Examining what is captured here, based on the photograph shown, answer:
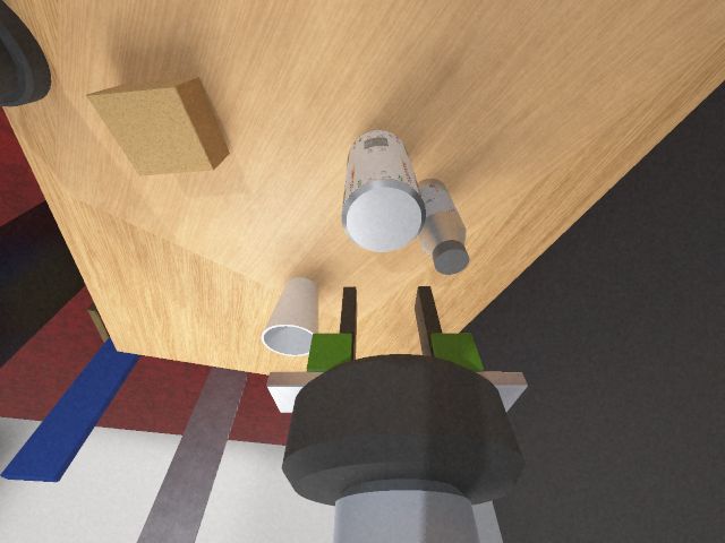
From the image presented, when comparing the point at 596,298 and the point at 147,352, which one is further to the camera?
the point at 147,352

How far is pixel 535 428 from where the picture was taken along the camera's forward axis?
581 mm

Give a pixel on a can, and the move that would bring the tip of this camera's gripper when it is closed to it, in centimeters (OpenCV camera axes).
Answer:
[381,194], offset (0.0, -6.9, 4.5)

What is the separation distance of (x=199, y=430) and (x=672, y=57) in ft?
8.69

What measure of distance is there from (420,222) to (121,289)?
0.50 m

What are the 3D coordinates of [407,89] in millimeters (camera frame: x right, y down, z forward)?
(42, -170, 255)

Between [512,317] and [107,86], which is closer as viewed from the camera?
[107,86]

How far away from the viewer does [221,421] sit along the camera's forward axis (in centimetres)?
207.4

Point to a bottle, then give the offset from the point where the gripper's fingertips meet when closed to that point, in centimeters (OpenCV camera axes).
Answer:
(442, 229), offset (6.0, -5.2, 9.8)

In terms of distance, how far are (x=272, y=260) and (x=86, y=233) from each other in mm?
245

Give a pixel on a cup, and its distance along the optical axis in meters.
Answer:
(293, 313), 0.360 meters

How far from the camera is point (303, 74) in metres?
0.25

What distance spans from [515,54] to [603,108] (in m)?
0.11

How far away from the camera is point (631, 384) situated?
0.45 metres

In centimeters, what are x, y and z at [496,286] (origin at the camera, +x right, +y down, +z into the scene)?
(21.6, 2.5, 43.9)

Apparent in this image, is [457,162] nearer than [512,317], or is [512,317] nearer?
[457,162]

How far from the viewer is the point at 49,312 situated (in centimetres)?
122.5

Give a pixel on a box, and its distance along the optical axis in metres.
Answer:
[163, 126], 0.235 metres

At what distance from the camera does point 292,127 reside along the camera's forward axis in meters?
0.28

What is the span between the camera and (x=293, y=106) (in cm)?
26.4

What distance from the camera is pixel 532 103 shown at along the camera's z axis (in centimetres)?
26.2
